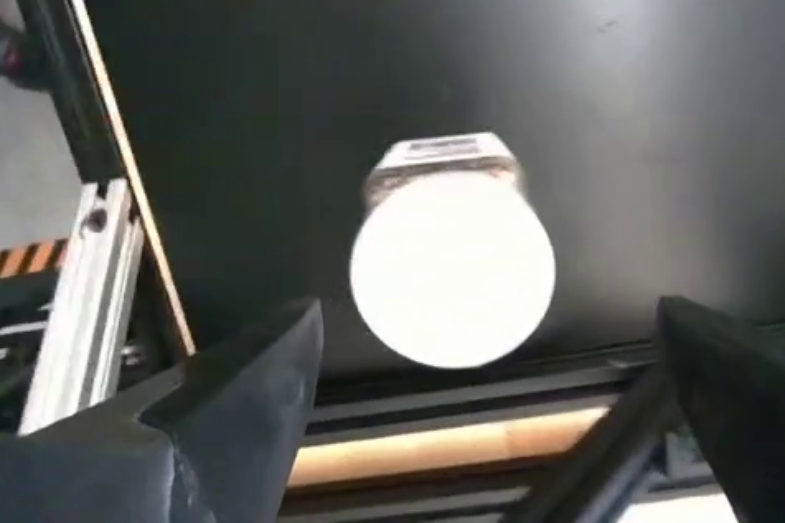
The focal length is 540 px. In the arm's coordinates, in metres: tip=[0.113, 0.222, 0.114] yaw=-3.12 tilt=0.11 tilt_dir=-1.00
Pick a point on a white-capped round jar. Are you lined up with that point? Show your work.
White-capped round jar: at (454, 266)
Going straight down, the gripper lands at: (493, 285)
Error right in the image ≈ -0.009 m
Error up in the image ≈ 0.004 m
Image right, in the arm's axes = (cos(yaw), sin(yaw)) = (cos(-3.12), sin(-3.12)) = (-1.000, -0.022)
Image up, in the arm's axes = (-sin(yaw), cos(yaw)) = (0.022, -1.000)
Move = error right × image right + error up × image up = -0.009 × (-1.000, -0.022) + 0.004 × (0.022, -1.000) = (0.009, -0.004) m
Target = tip + move = (0.113, 0.222) + (0.009, -0.004) = (0.122, 0.218) m
Length of the move = √(0.009² + (-0.004)²) = 0.010 m
Lined up (within 0.02 m)? 0.010 < 0.02, so yes
